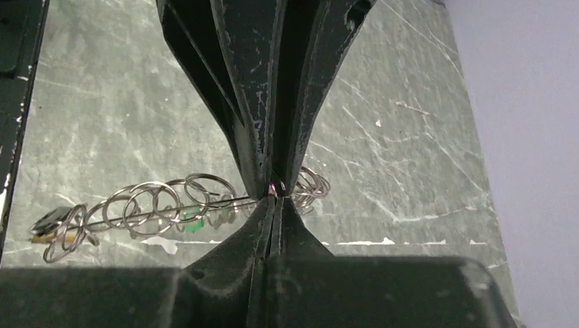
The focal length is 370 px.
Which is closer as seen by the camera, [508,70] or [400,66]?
[400,66]

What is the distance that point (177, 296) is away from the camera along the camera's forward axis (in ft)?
0.12

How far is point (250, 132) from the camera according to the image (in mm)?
130

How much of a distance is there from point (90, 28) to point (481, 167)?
65.4cm

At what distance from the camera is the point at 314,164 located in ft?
1.57

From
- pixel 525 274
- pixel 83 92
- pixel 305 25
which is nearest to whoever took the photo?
pixel 305 25

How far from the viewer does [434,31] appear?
0.74 m

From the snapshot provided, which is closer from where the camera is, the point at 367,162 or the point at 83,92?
the point at 83,92

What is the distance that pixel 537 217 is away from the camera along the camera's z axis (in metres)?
0.62

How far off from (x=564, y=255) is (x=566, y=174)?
12.8 centimetres

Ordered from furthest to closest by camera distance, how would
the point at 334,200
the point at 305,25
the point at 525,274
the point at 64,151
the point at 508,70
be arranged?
the point at 508,70
the point at 525,274
the point at 334,200
the point at 64,151
the point at 305,25

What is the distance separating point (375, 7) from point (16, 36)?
21.34 inches

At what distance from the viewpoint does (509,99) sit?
0.68m

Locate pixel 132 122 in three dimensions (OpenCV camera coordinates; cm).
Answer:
(-15.6, -4.1, 37.2)

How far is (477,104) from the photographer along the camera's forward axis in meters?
0.73

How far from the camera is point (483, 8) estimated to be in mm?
745

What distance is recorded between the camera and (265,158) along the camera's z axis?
137 mm

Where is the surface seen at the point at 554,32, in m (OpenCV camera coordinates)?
(0.456, -0.227, 0.629)

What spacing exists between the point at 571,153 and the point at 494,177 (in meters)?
0.13

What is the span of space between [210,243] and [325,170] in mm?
181

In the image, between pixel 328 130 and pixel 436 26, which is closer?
pixel 328 130

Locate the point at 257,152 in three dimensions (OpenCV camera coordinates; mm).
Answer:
(-11, -4, 134)

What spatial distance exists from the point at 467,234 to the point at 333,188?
0.906 ft
